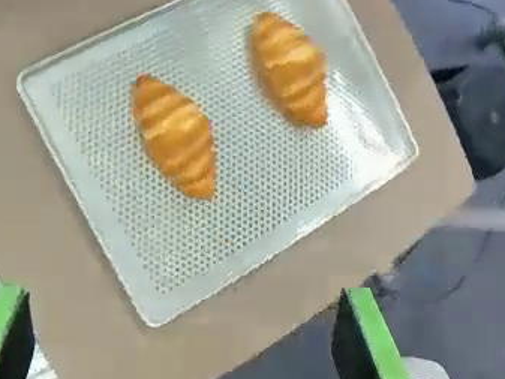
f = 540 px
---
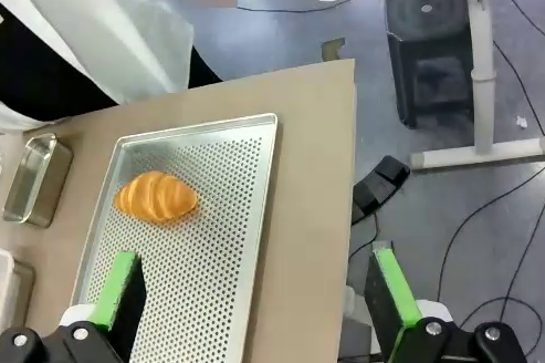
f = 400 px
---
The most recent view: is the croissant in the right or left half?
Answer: left
